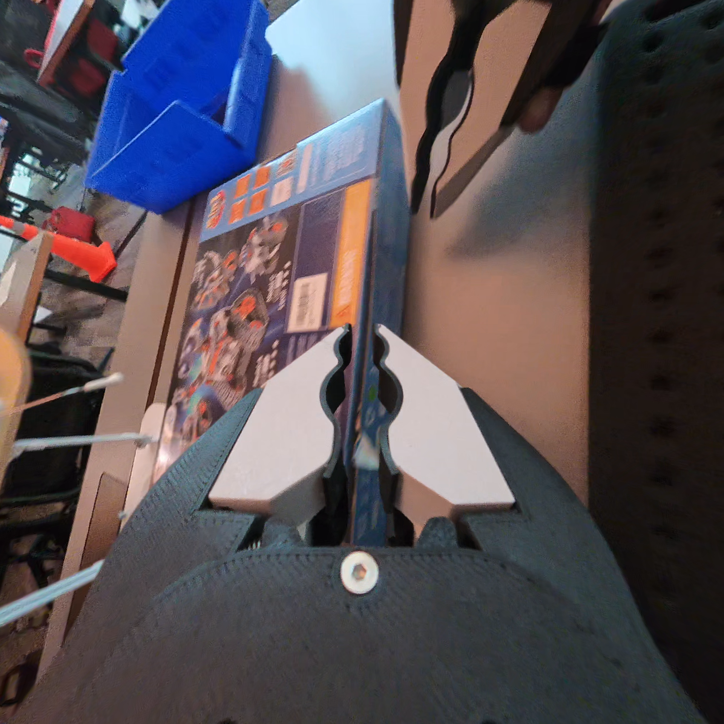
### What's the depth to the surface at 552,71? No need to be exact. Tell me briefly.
Roughly 13 centimeters.

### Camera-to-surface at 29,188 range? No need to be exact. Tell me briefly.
Approximately 462 centimeters.

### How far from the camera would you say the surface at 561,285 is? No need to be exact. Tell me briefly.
19 centimeters or so.

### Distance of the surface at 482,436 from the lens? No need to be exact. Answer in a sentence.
That's 8 centimeters.

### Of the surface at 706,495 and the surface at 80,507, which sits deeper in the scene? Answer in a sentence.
The surface at 80,507 is the farther one.

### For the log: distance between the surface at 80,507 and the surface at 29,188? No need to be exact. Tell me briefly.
Roughly 683 centimeters in a straight line.

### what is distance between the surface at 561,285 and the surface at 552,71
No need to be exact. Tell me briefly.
Close to 11 centimeters.

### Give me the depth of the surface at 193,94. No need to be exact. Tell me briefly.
51 centimeters.

